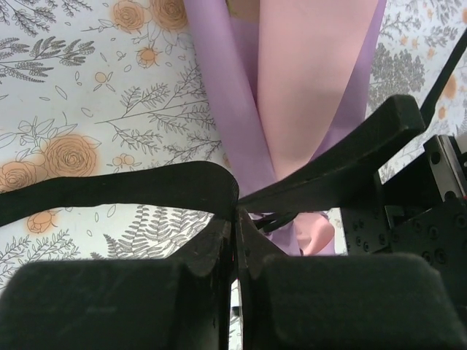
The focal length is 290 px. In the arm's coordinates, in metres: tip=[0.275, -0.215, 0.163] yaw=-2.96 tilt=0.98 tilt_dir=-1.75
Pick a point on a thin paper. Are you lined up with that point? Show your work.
Thin paper: at (233, 109)
Where the gripper would land if it went straight down: (163, 197)
Offset right in the image ~ 0.047 m
Offset up in the image ~ 0.080 m
Image right, in the arm's axes = (cos(yaw), sin(yaw)) = (cos(-2.96), sin(-2.96)) = (-0.984, -0.181)
Image up, in the arm's axes = (-sin(yaw), cos(yaw)) = (0.181, -0.984)
Move = offset right * image right + offset up * image up = 0.047 * (-0.984, -0.181) + 0.080 * (0.181, -0.984) = (-0.032, -0.087) m
Target = tip + move = (0.275, -0.215) + (-0.032, -0.087) = (0.243, -0.302) m
Distance to move = sqrt((-0.032)**2 + (-0.087)**2) = 0.093 m
Lined up (within 0.02 m)? 0.093 >= 0.02, so no
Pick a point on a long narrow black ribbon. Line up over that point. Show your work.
Long narrow black ribbon: at (109, 193)
Where the gripper would land if it went straight down: (163, 197)
Offset right in the image ~ -0.051 m
Offset up in the image ~ 0.005 m
Image right, in the arm's axes = (cos(yaw), sin(yaw)) = (cos(-2.96), sin(-2.96)) = (-0.984, -0.181)
Image up, in the arm's axes = (-sin(yaw), cos(yaw)) = (0.181, -0.984)
Move = offset right * image right + offset up * image up = -0.051 * (-0.984, -0.181) + 0.005 * (0.181, -0.984) = (0.051, 0.004) m
Target = tip + move = (0.275, -0.215) + (0.051, 0.004) = (0.326, -0.211) m
Distance to move = sqrt(0.051**2 + 0.004**2) = 0.051 m
Lined up before moving (within 0.02 m)? 0.051 >= 0.02, so no
